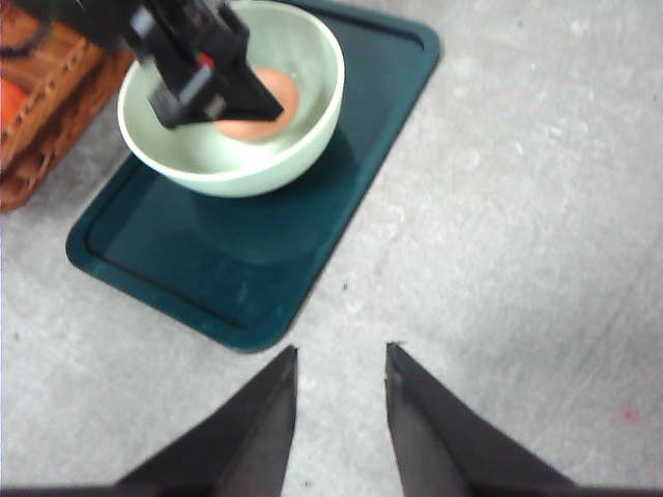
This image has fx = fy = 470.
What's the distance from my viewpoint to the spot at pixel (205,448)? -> around 7.6 cm
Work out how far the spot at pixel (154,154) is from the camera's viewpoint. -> around 26.7 cm
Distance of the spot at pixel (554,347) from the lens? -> around 25.2 cm
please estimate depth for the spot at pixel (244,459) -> around 7.5 cm
